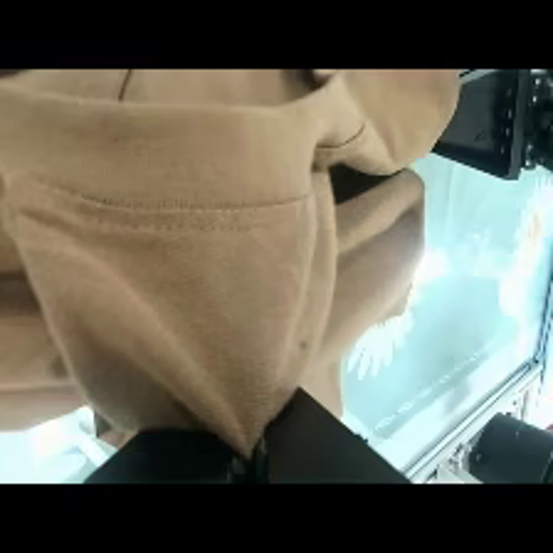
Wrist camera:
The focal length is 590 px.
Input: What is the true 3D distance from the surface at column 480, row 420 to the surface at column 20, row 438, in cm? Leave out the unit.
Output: 53.6
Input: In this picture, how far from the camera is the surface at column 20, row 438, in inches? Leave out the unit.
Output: 9.5
